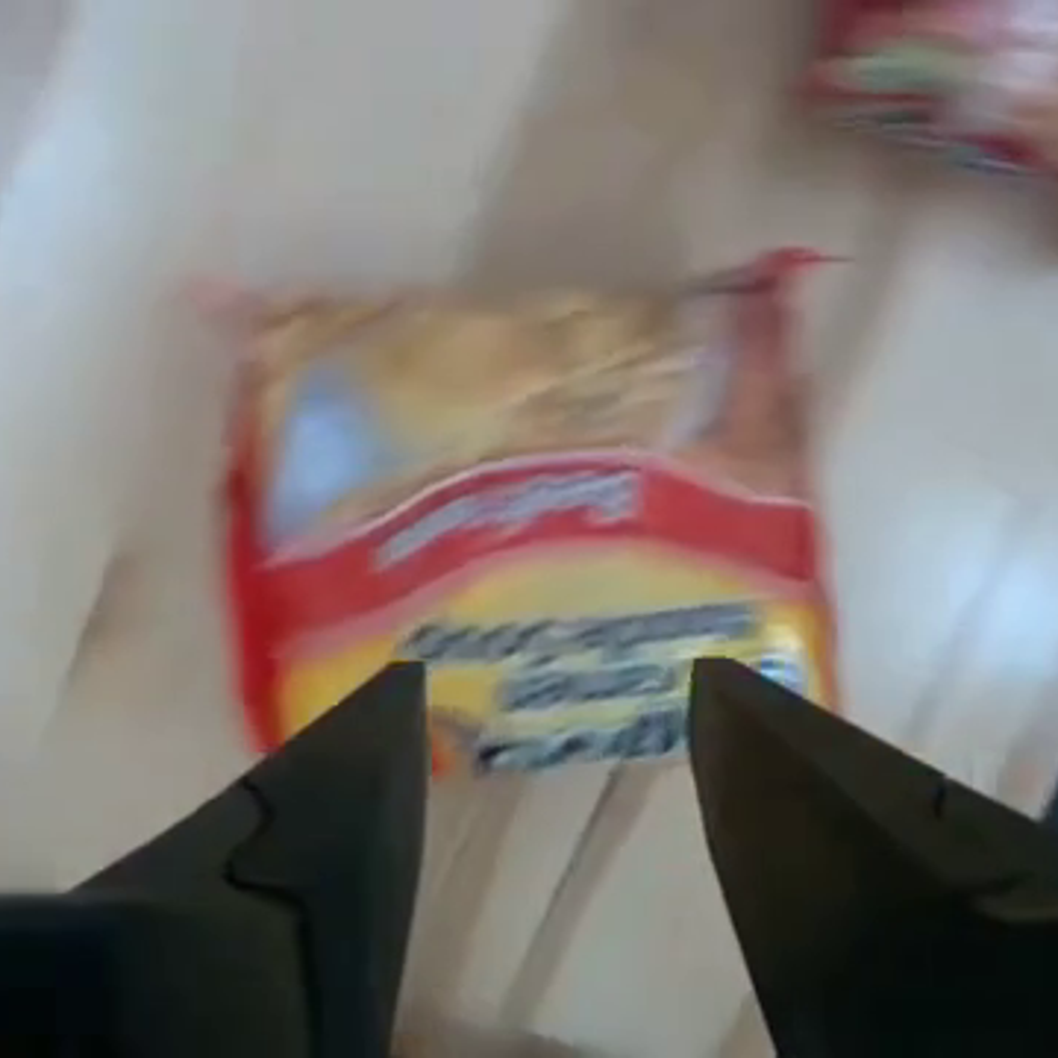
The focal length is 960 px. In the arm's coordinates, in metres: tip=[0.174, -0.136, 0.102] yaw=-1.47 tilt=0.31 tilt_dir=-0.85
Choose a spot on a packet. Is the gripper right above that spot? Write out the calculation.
Packet: pixel (521, 515)
Where the gripper would land: (459, 593)
Offset right in the image: about 0.011 m
Offset up in the image: about 0.013 m
Image right, in the arm's axes = (cos(yaw), sin(yaw)) = (cos(-1.47), sin(-1.47)) = (0.101, -0.995)
Image up, in the arm's axes = (-sin(yaw), cos(yaw)) = (0.995, 0.101)
Move = offset right * image right + offset up * image up = 0.011 * (0.101, -0.995) + 0.013 * (0.995, 0.101) = (0.014, -0.010) m
New position = tip + move = (0.174, -0.136) + (0.014, -0.010) = (0.188, -0.146) m
Length of the move = sqrt(0.014^2 + (-0.010)^2) = 0.017 m
Lined up (within 0.02 m)? 0.017 < 0.02, so yes
